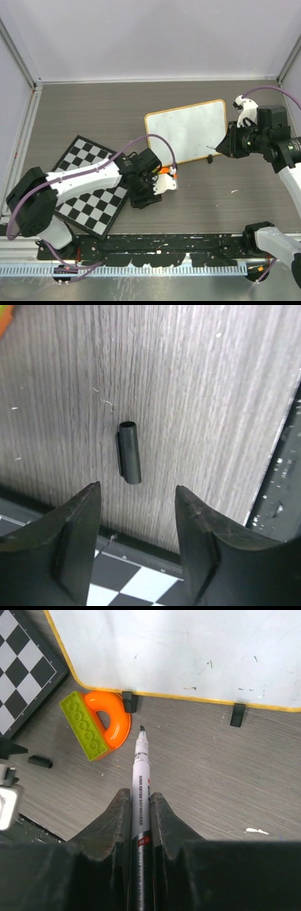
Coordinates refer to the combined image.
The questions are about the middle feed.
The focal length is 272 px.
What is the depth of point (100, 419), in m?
0.17
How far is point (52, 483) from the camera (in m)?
0.19
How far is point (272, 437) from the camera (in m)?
0.19
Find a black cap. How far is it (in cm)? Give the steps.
Position in the image: (129, 454)
Edges: (118, 454), (138, 452)
Span in the image = √((138 - 118)² + (454 - 452)²) = 20 px
Real span ≈ 1.3 cm
Depth = focal length × real span / span in the image = 272 × 1.3 / 20 = 17.7 cm
